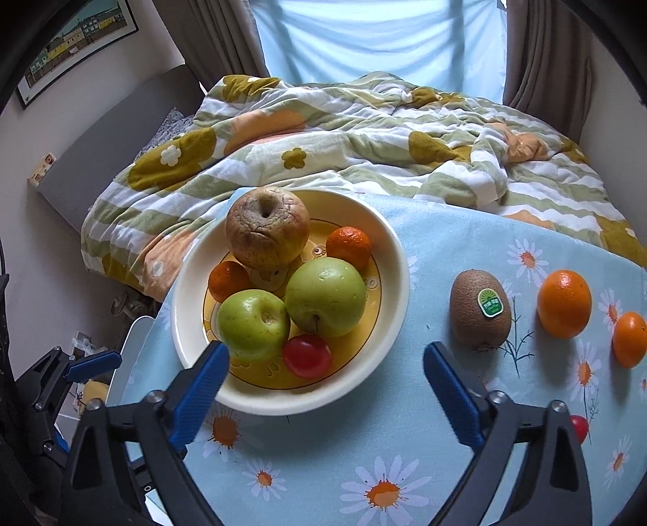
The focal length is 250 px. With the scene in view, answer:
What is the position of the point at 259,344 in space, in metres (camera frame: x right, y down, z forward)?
(-0.041, 0.044, 0.151)

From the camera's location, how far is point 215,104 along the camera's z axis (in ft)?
2.442

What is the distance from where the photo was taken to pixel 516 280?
17.8cm

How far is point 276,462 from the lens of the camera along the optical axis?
0.479 ft

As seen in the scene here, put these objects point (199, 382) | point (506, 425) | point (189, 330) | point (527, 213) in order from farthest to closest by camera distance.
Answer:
point (527, 213)
point (189, 330)
point (199, 382)
point (506, 425)

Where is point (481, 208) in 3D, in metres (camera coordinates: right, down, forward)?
(0.314, -0.137, 0.411)

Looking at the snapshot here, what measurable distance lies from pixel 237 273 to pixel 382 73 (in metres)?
1.205

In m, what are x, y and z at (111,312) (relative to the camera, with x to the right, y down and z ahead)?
(-1.015, 0.168, 0.854)

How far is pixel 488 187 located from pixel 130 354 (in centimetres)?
61.6

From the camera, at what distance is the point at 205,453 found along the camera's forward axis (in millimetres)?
153

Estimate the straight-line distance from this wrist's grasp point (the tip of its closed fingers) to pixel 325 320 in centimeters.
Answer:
2.4

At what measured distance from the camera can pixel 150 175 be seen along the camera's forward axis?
620 mm

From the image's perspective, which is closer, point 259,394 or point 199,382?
point 199,382

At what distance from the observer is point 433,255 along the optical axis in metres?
0.209

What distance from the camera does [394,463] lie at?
132 mm

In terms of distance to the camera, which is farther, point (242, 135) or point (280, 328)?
point (242, 135)

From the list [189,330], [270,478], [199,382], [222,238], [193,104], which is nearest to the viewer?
[199,382]

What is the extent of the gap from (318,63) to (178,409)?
1546mm

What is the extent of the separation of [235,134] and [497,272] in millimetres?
765

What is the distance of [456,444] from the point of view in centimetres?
12.9

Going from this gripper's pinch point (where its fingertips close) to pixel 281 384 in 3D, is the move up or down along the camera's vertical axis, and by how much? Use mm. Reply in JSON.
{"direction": "down", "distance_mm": 43}

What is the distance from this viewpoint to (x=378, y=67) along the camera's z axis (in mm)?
936

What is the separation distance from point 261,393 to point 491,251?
236 millimetres

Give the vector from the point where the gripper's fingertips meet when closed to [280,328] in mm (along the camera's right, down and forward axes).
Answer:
(-30, -2, 33)

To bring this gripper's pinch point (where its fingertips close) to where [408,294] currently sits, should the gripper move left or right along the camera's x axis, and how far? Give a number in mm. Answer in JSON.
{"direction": "right", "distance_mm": 55}

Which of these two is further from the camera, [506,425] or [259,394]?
[259,394]

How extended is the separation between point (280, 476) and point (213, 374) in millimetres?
120
